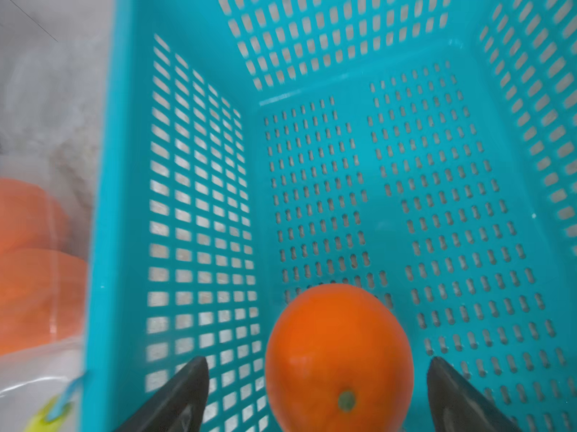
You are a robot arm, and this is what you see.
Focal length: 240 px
How far to go forward till I'm level with the basket near x=103, y=186, in cm? A rough figure will do.
4
How far laterally do the gripper fingers have to travel to be aligned with the basket near x=103, y=186, in cm? A rough figure will do.
left: 10
Would you say the end effector should go up or down, in its camera view, to point directly at the basket near x=103, y=186?
up
